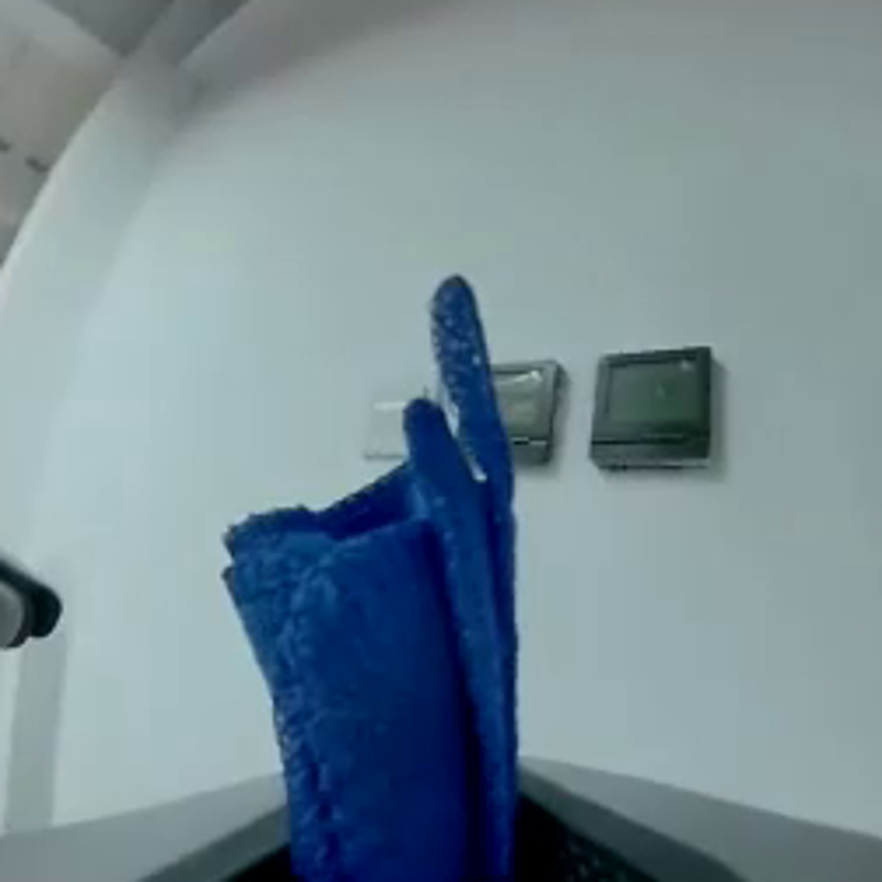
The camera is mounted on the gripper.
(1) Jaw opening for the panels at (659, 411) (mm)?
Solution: 88
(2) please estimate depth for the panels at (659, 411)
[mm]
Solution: 360
